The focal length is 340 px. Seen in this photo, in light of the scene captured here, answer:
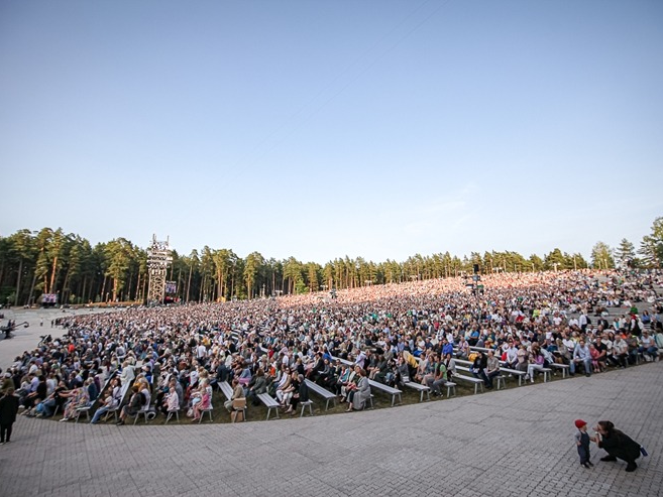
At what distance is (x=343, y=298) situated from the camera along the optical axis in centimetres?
6527

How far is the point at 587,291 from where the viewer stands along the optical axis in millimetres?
35099

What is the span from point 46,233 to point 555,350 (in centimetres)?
9098

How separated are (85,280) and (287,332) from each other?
7654 cm

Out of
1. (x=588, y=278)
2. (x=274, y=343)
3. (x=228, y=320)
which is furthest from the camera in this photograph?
(x=588, y=278)

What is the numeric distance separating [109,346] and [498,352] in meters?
21.6

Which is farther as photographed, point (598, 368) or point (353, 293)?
point (353, 293)

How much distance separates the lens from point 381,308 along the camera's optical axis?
35.7m

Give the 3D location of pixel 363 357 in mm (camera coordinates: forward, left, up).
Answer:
(13429, -1309, -4387)

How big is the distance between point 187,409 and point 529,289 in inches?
1741

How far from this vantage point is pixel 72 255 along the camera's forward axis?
72061mm

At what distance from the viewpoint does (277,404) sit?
1029 cm

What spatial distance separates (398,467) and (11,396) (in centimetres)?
1003

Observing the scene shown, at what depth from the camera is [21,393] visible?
12.0m

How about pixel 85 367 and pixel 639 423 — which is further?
pixel 85 367

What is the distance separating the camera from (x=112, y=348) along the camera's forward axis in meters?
20.2

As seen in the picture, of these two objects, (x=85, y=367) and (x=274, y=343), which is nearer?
(x=85, y=367)

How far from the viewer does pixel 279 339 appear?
66.7 feet

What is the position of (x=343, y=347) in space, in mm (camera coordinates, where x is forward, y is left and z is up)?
(16923, -630, -5014)

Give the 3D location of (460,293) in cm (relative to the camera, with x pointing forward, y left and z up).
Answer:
(4853, -1883, -667)

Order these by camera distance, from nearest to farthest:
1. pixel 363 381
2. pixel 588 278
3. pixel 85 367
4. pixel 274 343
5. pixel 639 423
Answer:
pixel 639 423 < pixel 363 381 < pixel 85 367 < pixel 274 343 < pixel 588 278

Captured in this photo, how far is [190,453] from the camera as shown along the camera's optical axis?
7.68 meters

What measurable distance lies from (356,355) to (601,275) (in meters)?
65.5
